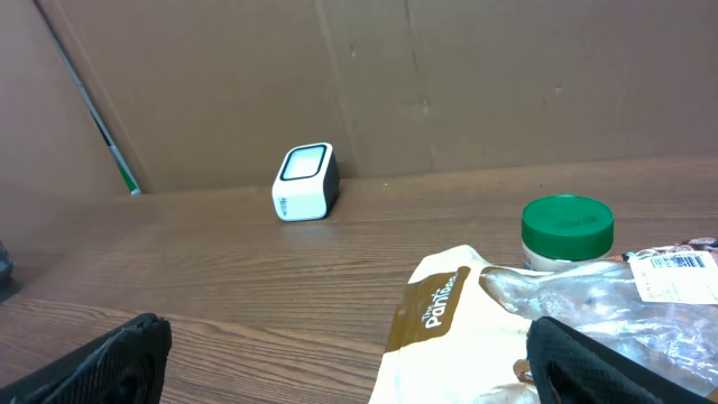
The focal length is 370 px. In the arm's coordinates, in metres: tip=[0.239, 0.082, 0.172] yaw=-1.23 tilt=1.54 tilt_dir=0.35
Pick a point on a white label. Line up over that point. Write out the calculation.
White label: pixel (677, 275)
Going straight down, the gripper lands: below the picture
Offset right in the picture ≈ 0.169 m
Offset up in the picture ≈ 0.102 m
Picture right, in the arm's axes = (cos(yaw), sin(yaw)) = (cos(-1.23), sin(-1.23)) = (0.334, -0.942)
Picture up, in the arm's axes = (-sin(yaw), cos(yaw)) = (0.942, 0.334)
Move = offset right × picture right + offset up × picture up = 0.169 × (0.334, -0.942) + 0.102 × (0.942, 0.334) = (0.153, -0.125) m
New position = tip + move = (0.239, 0.082) + (0.153, -0.125) = (0.392, -0.043) m
Distance to move = √(0.153² + (-0.125)²) = 0.198 m
Already lined up (within 0.02 m)? 0.198 ≥ 0.02, so no
